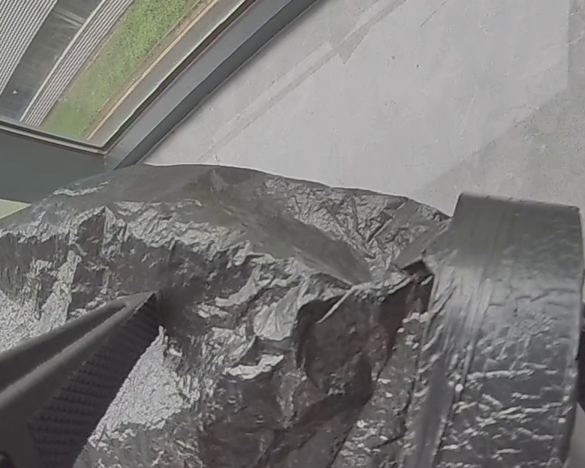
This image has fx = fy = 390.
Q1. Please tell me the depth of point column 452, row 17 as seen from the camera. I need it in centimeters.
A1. 50.6

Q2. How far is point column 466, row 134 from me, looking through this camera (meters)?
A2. 0.506

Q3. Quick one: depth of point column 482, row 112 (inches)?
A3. 19.3

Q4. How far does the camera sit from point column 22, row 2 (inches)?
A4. 21.6

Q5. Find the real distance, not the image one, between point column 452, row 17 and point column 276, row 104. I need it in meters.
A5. 0.364

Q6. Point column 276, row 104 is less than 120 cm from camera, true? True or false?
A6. True

